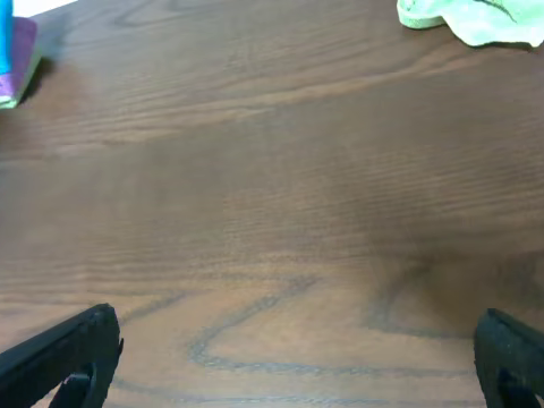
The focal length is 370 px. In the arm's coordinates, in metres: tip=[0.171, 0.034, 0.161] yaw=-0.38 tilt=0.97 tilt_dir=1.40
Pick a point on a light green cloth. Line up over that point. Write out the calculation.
Light green cloth: at (485, 22)
Going straight down, the gripper lands at: (368, 380)
Gap right in the picture ≈ 0.131 m
Gap up in the picture ≈ 0.283 m
Picture right, in the arm's axes = (cos(yaw), sin(yaw)) = (cos(-0.38), sin(-0.38)) = (0.929, -0.371)
Picture up, in the arm's axes = (-sin(yaw), cos(yaw)) = (0.371, 0.929)
Move = gap right × picture right + gap up × picture up = 0.131 × (0.929, -0.371) + 0.283 × (0.371, 0.929) = (0.227, 0.214) m
New position = tip + move = (0.171, 0.034) + (0.227, 0.214) = (0.398, 0.248) m
Length of the move = √(0.227² + 0.214²) = 0.312 m
Lined up to begin with (within 0.02 m)? 0.312 ≥ 0.02, so no
